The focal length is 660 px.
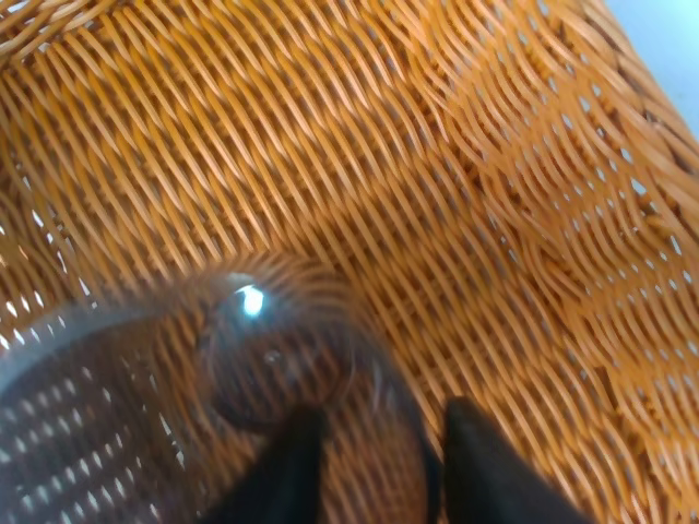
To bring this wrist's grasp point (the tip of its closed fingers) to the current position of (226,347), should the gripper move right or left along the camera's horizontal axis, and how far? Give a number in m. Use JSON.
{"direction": "left", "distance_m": 0.041}

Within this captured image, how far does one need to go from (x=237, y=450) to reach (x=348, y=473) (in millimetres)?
33

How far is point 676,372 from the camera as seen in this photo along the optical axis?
0.175 metres

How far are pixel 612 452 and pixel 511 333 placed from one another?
0.144 ft

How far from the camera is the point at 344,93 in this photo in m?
0.204

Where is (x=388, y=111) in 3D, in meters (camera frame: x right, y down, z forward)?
(0.010, -0.048, 0.205)

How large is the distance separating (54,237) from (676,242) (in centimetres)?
17.0

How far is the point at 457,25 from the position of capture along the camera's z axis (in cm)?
18.5

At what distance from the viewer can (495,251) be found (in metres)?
0.200

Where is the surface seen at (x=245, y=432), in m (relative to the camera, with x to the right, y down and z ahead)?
(-0.032, 0.048, 0.191)

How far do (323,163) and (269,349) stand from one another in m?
0.059

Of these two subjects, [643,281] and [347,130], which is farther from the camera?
[347,130]

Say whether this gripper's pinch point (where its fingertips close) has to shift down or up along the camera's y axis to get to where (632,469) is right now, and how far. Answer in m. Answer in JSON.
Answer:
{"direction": "down", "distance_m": 0.029}

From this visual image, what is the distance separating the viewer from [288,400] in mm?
191

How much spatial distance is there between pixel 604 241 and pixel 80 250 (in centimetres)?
14.8

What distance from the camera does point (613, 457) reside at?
0.631 ft

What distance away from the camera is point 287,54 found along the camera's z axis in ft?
0.674

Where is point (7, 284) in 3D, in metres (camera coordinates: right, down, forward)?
(-0.102, 0.005, 0.195)

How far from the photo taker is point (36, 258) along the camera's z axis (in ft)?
0.644

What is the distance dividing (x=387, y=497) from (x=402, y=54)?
13.4 centimetres

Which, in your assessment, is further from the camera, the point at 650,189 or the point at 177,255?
the point at 177,255

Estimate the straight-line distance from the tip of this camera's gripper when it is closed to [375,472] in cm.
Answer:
7.5

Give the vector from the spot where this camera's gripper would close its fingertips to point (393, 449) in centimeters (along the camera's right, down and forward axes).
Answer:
(0.8, 2.3, 6.9)

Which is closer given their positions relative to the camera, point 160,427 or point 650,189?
point 650,189

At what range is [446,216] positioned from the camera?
0.200 meters
